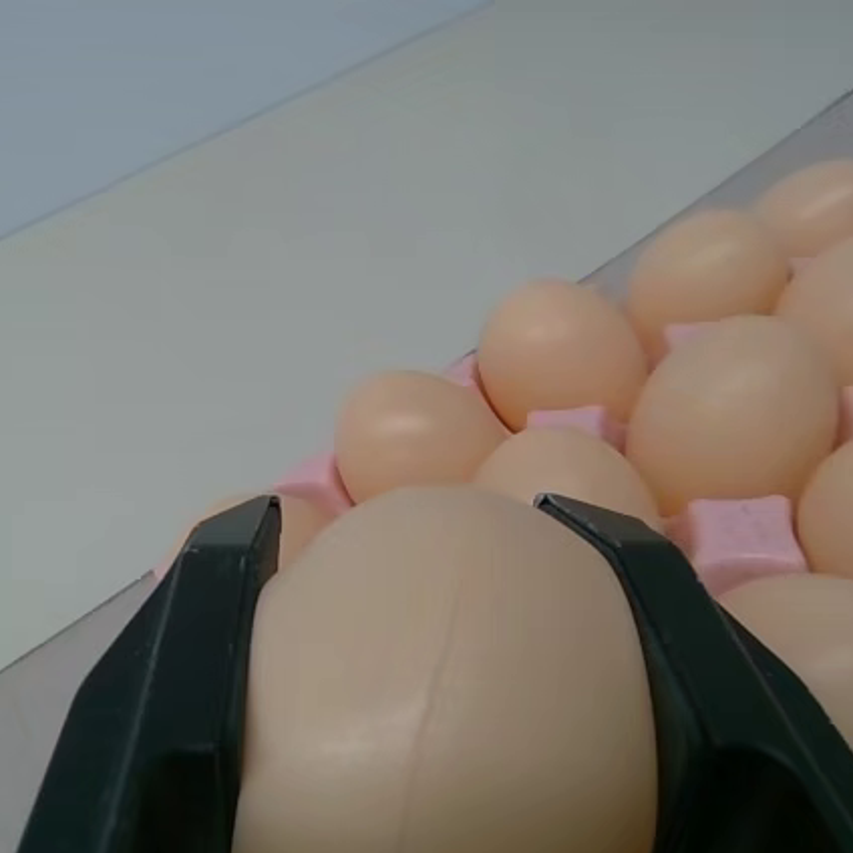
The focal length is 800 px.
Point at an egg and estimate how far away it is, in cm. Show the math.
Pixel: (733, 421)
Endpoints: (631, 425), (838, 398)
Apparent size = √((838 - 631)² + (425 - 398)²) = 209 px
True size ≈ 4.1 cm
Distance = focal length · true size / apparent size = 800 · 4.1 / 209 = 15.7 cm
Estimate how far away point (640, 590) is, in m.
0.07
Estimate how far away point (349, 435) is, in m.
0.18
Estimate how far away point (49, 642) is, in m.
0.22
